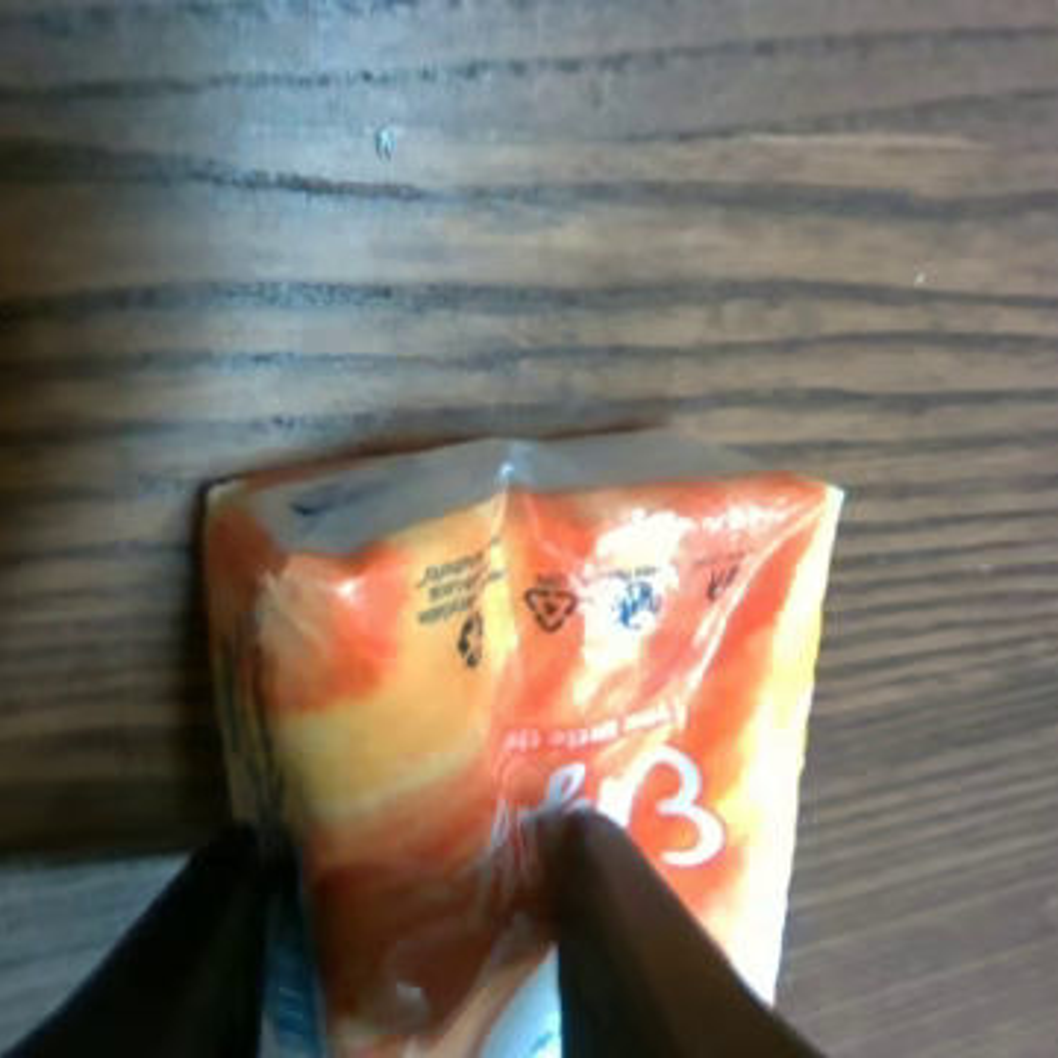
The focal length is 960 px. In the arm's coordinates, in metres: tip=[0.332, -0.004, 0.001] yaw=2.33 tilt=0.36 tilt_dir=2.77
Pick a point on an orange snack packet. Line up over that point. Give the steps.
Orange snack packet: at (603, 677)
Where the gripper would land: (390, 868)
Gap right in the image ≈ 0.014 m
Gap up in the image ≈ 0.025 m
Image right, in the arm's axes = (cos(yaw), sin(yaw)) = (cos(2.33), sin(2.33)) = (-0.688, 0.725)
Image up, in the arm's axes = (-sin(yaw), cos(yaw)) = (-0.725, -0.688)
Move = gap right * image right + gap up * image up = 0.014 * (-0.688, 0.725) + 0.025 * (-0.725, -0.688) = (-0.028, -0.007) m
Target = tip + move = (0.332, -0.004) + (-0.028, -0.007) = (0.304, -0.011) m
Length of the move = sqrt((-0.028)^2 + (-0.007)^2) = 0.029 m
Lined up before the move (within 0.02 m)? 0.029 >= 0.02, so no
